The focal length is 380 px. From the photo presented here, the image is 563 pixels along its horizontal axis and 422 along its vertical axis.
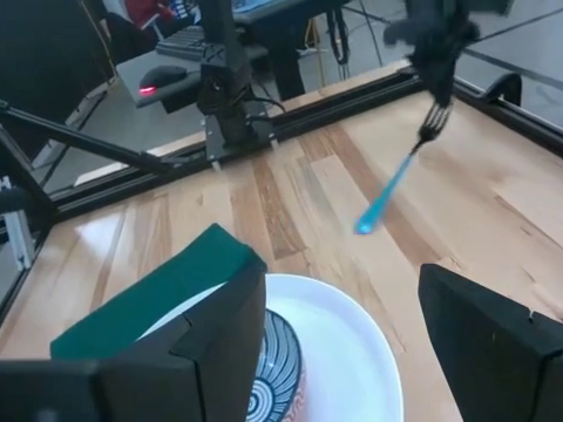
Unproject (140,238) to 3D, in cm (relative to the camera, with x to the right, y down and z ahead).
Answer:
(-20.9, 4.1, 57.6)

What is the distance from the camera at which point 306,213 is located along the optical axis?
49.9 cm

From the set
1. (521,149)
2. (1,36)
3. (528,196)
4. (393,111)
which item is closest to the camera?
(528,196)

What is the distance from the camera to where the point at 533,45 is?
8.679 feet

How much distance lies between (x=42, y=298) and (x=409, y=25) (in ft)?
1.86

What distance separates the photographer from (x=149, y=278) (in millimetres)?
478

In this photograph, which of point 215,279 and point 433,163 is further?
point 433,163

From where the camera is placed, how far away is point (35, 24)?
12.650ft

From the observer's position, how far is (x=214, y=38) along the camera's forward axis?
56.8cm

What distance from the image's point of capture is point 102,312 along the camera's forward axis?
1.472ft

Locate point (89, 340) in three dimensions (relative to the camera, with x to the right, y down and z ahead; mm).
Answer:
(-204, 138, 415)

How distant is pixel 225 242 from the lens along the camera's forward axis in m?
0.46

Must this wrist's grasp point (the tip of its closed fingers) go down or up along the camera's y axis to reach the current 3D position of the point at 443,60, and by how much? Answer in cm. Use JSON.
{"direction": "up", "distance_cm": 19.0}

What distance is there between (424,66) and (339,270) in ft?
0.83

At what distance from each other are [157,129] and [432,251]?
9.792 ft

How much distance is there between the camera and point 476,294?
0.261 ft

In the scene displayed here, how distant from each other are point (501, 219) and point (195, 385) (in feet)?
1.35

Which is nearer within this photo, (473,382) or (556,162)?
(473,382)

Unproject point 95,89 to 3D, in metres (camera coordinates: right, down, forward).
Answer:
(-2.151, -1.411, 4.534)

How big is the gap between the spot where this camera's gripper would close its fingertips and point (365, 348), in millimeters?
233

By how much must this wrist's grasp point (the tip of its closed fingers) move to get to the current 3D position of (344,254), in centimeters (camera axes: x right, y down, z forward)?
(5.3, 3.0, 31.2)

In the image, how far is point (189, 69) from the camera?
40.35 inches

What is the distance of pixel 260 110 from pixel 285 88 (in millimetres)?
376

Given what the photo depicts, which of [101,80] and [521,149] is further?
[101,80]

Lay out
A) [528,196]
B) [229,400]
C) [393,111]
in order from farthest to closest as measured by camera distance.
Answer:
[393,111], [528,196], [229,400]

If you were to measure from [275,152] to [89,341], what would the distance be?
1.296 ft

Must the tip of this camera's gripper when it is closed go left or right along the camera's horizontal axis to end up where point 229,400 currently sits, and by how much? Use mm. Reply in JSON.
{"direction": "left", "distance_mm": 27}
